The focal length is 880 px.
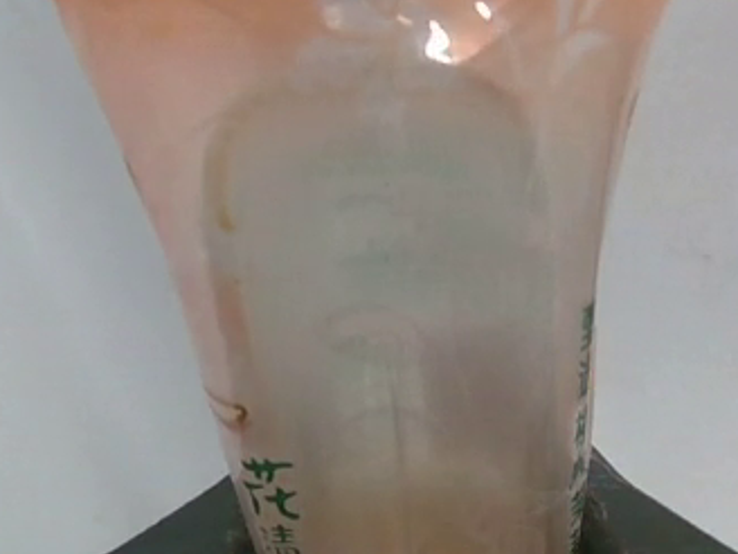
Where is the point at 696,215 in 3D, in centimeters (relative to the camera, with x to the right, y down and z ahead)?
(12.7, -2.4, 33.3)

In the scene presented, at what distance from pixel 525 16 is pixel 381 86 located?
12 mm

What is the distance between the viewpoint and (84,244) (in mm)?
394

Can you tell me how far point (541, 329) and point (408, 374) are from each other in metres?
0.013

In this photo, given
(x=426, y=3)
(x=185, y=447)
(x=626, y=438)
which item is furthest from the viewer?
(x=185, y=447)

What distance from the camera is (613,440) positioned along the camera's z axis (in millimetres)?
329

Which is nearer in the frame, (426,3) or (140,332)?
(426,3)

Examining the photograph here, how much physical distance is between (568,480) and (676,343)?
25.5 cm

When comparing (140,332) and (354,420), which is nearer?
(354,420)

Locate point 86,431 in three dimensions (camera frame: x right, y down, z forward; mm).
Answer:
(-120, 66, 383)

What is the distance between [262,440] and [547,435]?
28 millimetres

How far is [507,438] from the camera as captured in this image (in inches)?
3.35

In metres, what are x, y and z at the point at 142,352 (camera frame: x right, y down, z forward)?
(-0.095, 0.033, 0.381)

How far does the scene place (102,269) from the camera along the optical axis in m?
0.391

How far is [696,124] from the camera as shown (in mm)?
337

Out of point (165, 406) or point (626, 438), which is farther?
point (165, 406)

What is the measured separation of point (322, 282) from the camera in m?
0.078

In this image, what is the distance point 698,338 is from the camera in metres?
0.327

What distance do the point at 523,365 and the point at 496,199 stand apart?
0.017 meters

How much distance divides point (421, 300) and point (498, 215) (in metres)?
0.010

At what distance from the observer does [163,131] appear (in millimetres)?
75

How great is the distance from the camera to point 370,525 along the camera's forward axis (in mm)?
88

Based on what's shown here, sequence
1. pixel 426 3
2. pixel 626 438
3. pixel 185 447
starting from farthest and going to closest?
pixel 185 447 > pixel 626 438 > pixel 426 3
